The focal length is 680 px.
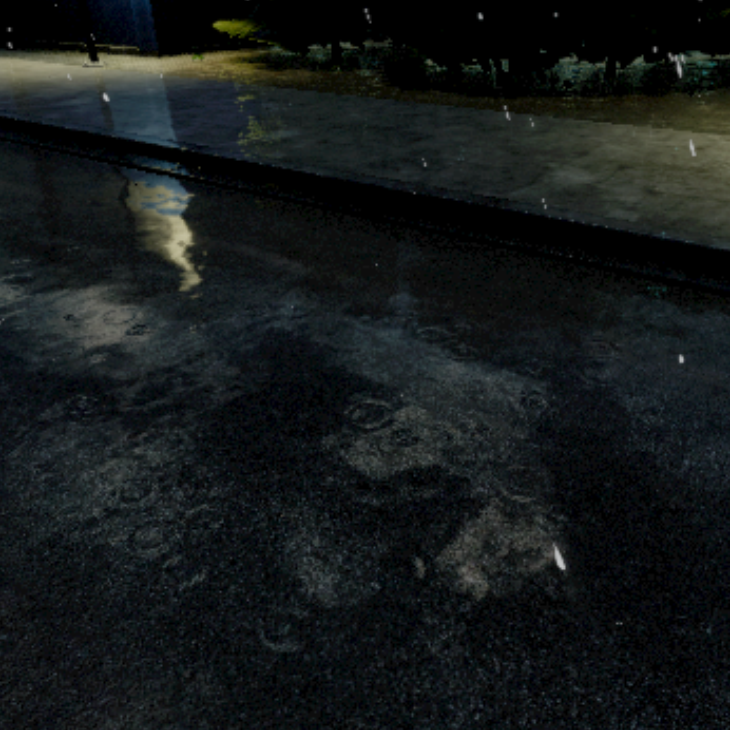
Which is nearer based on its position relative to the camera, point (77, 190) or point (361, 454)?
point (361, 454)

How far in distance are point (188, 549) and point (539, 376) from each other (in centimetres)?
252

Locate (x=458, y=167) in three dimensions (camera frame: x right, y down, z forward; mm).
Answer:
(1248, -2596, 8615)

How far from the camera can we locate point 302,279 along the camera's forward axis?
247 inches

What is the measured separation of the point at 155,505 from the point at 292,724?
59.3 inches

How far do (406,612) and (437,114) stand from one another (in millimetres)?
10590

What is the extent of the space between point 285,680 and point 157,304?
3.88 meters

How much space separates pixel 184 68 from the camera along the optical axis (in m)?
19.8

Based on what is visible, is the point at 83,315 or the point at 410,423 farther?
the point at 83,315

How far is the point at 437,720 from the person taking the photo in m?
2.58

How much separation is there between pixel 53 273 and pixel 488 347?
423cm

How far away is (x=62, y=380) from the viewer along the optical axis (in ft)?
16.0

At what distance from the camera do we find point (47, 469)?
159 inches

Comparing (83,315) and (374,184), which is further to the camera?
(374,184)

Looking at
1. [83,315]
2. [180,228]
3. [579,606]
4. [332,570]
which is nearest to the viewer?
[579,606]

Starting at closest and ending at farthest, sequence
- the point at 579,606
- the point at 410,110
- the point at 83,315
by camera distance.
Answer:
1. the point at 579,606
2. the point at 83,315
3. the point at 410,110

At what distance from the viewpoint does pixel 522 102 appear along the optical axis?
13.8 metres

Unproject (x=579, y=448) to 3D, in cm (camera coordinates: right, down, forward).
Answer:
(128, 48, 392)

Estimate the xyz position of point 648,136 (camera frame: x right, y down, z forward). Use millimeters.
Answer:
(4449, -3596, 10015)

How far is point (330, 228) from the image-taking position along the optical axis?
748 centimetres

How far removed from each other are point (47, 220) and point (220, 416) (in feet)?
16.3

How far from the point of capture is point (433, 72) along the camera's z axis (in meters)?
18.3

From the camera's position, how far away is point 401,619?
2983 mm
